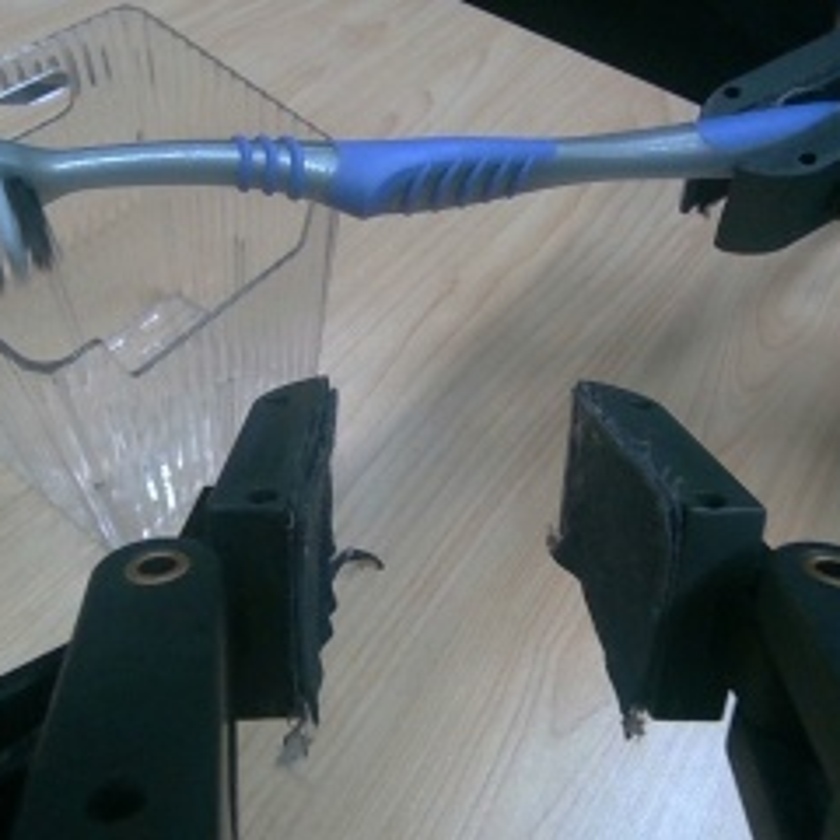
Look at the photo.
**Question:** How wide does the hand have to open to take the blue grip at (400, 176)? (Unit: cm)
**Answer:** 1.0 centimeters

